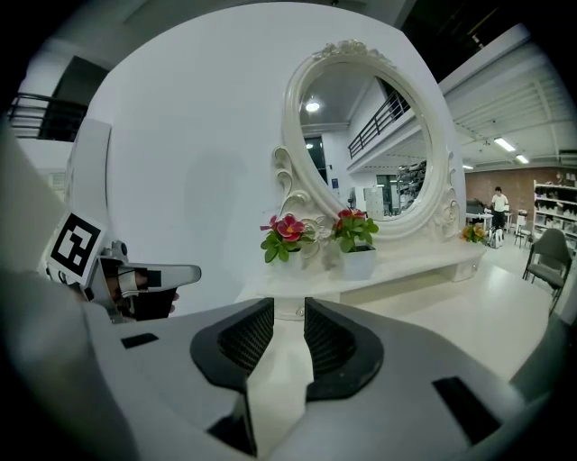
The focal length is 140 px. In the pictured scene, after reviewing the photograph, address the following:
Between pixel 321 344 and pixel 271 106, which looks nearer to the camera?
pixel 321 344

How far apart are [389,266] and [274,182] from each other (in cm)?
37.4

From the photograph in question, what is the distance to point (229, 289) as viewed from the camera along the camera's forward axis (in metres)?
0.456

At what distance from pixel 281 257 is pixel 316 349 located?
0.190 meters

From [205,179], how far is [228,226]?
0.568ft

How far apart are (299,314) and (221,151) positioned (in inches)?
19.74

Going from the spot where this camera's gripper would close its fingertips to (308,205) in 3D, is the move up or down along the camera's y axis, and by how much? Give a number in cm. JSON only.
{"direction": "up", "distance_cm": 11.6}

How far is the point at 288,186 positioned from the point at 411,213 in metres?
0.371

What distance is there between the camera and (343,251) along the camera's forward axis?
0.241 m

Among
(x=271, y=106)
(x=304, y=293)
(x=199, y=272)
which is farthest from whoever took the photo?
(x=271, y=106)

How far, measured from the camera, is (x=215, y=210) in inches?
16.05

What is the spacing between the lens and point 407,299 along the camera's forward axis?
255mm

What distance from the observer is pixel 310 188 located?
32.2 cm

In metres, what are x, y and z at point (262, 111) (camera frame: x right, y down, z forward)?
(-0.082, -0.367, 0.336)

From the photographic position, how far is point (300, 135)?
0.299 m

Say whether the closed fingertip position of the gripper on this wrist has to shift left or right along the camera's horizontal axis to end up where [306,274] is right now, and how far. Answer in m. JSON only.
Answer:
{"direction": "right", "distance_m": 0.047}

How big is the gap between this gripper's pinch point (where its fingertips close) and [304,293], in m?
0.158

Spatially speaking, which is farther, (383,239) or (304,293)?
(383,239)

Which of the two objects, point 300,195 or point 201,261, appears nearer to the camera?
point 300,195

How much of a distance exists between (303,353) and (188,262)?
490mm

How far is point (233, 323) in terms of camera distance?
61mm

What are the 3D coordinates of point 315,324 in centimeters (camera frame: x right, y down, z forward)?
(1.8, 6.7, 8.4)

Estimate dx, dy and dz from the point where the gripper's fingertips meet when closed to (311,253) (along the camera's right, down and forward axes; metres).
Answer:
(0.067, 0.010, 0.255)

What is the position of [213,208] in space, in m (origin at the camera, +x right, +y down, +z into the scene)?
(-0.248, -0.071, 0.407)

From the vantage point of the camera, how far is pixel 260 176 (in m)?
0.378

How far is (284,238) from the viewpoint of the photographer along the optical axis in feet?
0.849

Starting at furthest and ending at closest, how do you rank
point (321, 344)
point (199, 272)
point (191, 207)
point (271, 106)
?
point (191, 207)
point (271, 106)
point (199, 272)
point (321, 344)
